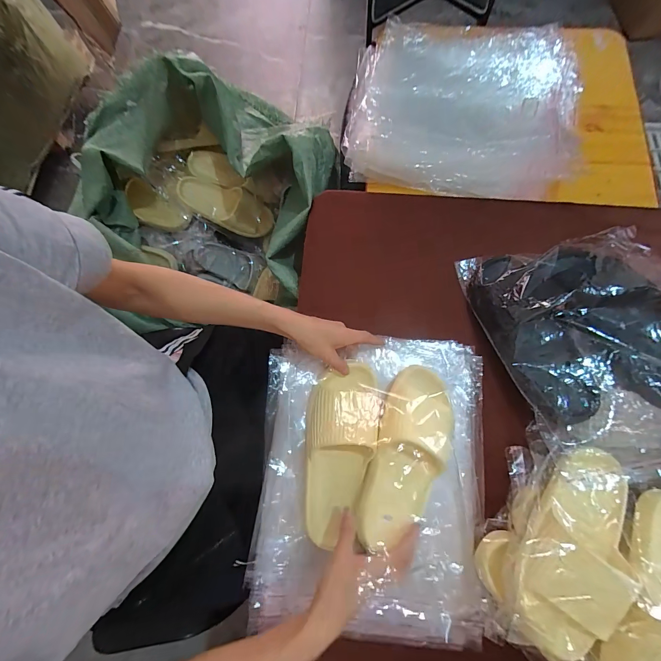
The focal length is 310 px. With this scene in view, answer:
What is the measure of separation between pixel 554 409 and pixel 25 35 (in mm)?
1915

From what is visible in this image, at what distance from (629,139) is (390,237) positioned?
0.597 metres

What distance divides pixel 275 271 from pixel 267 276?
0.309 metres

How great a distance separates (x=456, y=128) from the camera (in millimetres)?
594

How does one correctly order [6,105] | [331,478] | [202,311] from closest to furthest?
[202,311] < [331,478] < [6,105]

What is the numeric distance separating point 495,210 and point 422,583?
63.7 centimetres

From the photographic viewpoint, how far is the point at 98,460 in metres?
0.252

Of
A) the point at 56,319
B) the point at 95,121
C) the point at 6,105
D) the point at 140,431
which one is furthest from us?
the point at 6,105

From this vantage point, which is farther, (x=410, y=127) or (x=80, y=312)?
(x=410, y=127)

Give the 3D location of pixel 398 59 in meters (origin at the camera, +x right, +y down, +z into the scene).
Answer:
(0.149, -0.589, 0.677)

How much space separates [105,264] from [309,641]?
44.3 cm

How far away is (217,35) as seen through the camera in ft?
5.428

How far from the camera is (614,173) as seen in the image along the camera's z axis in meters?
0.666

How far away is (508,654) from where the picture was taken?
439mm

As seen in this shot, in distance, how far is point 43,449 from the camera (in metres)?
0.214

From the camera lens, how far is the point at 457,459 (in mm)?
484

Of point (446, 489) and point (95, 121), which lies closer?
point (446, 489)

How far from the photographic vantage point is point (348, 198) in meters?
0.605

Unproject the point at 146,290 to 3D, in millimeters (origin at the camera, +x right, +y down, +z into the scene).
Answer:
(-223, -49, 378)

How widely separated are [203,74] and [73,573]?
83.3 cm

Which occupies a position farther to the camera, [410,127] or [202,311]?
[410,127]

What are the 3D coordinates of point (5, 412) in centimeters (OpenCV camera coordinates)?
(-20.4, 5.2, 19.5)

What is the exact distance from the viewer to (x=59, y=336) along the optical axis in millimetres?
255
